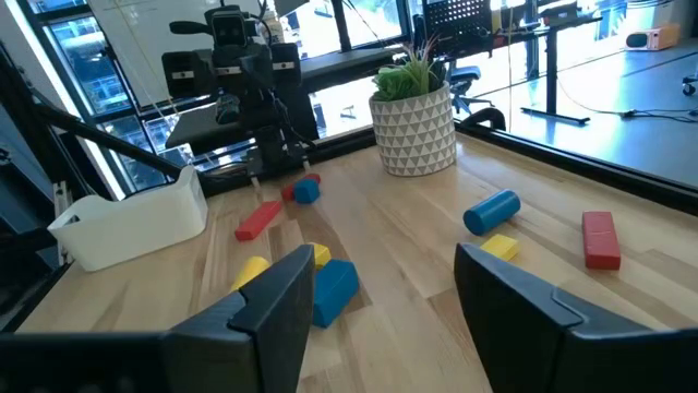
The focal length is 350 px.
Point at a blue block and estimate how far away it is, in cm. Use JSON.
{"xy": [338, 277], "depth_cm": 33.5}
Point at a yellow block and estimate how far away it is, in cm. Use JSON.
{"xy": [500, 246], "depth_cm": 34.6}
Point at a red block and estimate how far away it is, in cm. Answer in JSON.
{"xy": [602, 249], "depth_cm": 31.0}
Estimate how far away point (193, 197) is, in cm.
55.2
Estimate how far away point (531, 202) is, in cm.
43.6
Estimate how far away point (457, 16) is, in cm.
220.4
